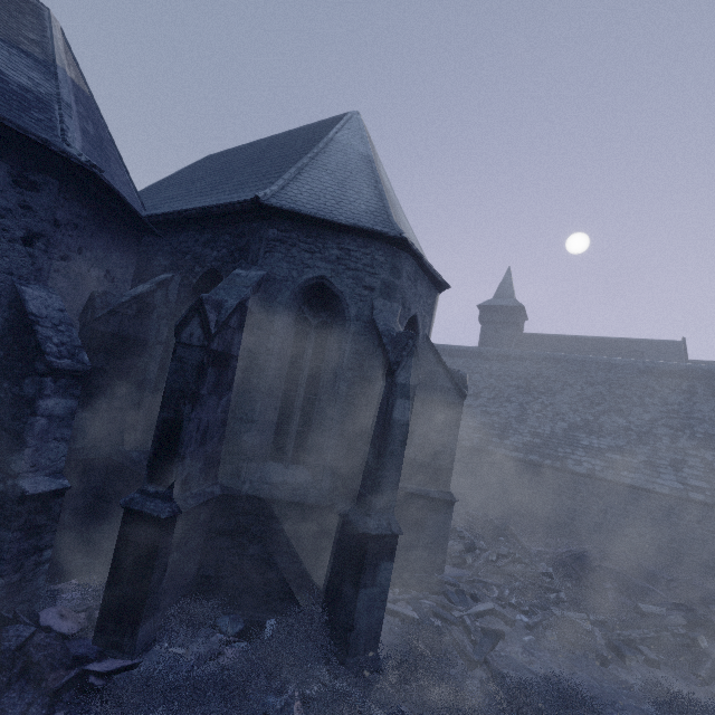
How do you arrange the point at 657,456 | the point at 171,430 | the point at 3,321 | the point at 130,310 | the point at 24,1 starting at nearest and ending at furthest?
the point at 171,430, the point at 3,321, the point at 130,310, the point at 24,1, the point at 657,456

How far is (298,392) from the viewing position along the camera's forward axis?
7.06 meters

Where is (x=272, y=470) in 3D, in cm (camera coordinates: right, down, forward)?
(-160, 212, 668)

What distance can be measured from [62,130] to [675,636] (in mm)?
15508

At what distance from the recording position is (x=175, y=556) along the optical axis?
5227mm

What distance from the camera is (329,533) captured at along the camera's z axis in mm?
6371

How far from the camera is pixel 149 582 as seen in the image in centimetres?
479

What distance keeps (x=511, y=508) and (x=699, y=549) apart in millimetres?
6353

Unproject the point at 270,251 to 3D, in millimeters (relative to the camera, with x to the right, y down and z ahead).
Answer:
(-1624, -1981, 6707)

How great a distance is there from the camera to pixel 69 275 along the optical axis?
263 inches

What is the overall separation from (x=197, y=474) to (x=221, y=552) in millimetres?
1526

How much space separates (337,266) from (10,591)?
705cm

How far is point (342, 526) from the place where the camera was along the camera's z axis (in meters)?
6.07

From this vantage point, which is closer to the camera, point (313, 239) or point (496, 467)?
point (313, 239)

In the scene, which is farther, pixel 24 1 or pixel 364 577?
pixel 24 1

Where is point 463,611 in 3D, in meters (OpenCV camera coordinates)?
(2.27, 5.46, 7.68)

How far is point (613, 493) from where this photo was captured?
14500 millimetres

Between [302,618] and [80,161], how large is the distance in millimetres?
8138

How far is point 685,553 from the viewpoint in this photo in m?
13.1

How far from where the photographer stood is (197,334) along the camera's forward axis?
526cm

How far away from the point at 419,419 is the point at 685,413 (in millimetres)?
15305

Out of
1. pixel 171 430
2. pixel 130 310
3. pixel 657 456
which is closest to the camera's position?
pixel 171 430

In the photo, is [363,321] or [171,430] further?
[363,321]
